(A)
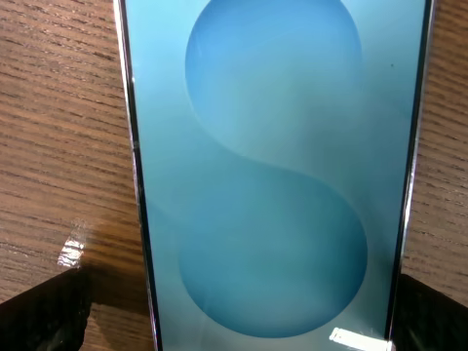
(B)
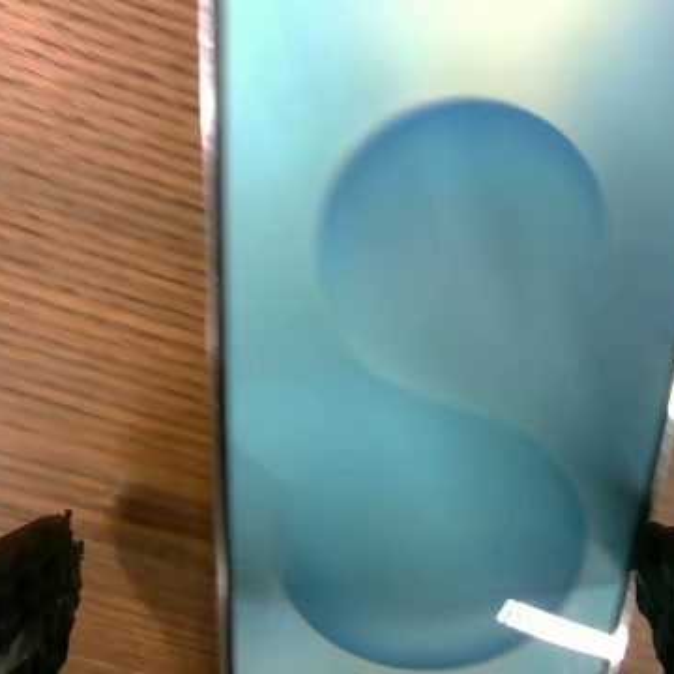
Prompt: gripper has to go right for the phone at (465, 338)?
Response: Yes

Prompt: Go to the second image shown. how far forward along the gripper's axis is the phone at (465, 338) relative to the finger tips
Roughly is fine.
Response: 8 mm

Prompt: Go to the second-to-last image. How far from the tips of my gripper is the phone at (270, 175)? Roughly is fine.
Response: 37 mm

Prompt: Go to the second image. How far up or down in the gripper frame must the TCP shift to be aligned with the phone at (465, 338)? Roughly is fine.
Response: 34 mm up

